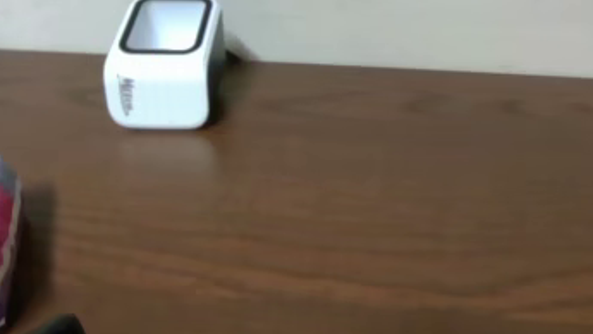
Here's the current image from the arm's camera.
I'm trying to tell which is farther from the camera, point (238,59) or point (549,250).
Point (238,59)

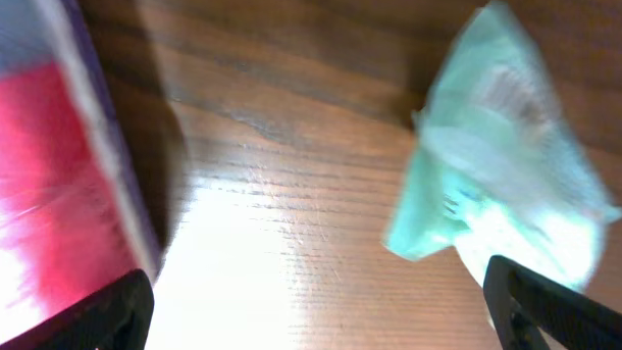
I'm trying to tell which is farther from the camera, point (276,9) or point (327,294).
Point (327,294)

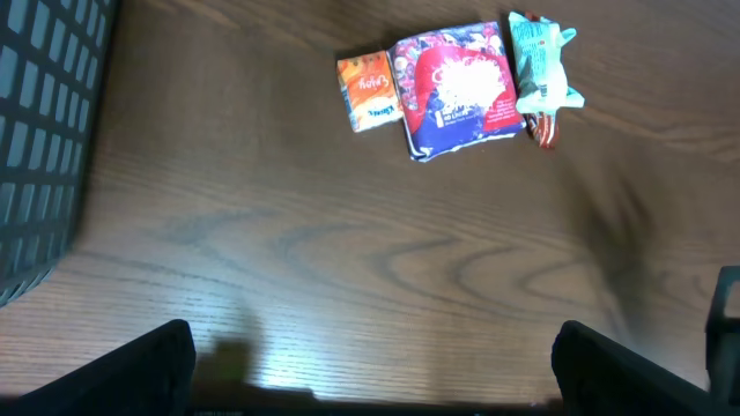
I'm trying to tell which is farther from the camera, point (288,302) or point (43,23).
Point (288,302)

